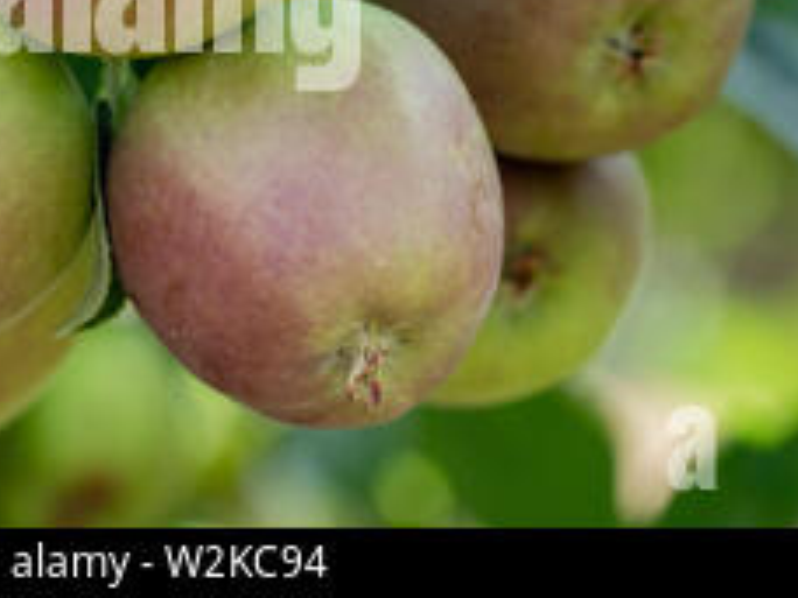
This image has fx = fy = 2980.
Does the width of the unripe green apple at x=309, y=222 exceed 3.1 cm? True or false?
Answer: True
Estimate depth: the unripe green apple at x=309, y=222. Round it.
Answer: 38 cm, roughly.
